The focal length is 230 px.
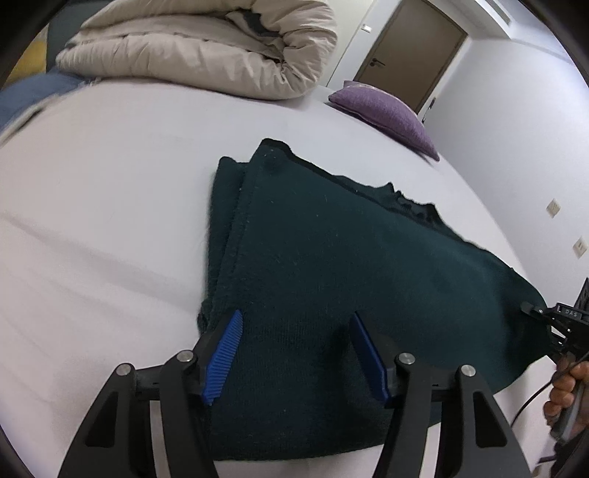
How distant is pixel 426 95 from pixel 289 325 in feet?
10.179

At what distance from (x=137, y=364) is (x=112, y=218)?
0.359ft

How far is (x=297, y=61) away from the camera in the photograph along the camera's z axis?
1.093 feet

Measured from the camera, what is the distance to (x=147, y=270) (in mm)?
122

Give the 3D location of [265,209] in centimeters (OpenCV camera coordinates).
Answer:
(-2.2, -3.4, 17.0)

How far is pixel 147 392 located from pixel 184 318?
0.201ft

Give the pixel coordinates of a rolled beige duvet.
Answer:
[206, 48]

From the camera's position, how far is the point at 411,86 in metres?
1.863

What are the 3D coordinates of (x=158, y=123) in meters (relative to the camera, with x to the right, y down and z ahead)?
(-0.187, -0.179, 0.231)

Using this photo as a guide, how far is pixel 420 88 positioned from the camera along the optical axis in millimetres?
1855

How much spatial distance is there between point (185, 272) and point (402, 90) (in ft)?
9.732

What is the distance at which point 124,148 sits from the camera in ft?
0.588

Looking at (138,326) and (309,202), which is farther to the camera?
(309,202)

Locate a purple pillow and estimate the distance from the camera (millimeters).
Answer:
(387, 110), 592 millimeters

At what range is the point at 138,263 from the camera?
4.78 inches

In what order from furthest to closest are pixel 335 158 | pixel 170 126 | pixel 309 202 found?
pixel 335 158 > pixel 170 126 > pixel 309 202

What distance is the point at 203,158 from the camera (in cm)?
21.3

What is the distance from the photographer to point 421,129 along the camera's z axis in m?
0.614

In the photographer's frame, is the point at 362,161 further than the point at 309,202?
Yes

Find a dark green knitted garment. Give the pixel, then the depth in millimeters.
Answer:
(350, 279), 157 millimeters
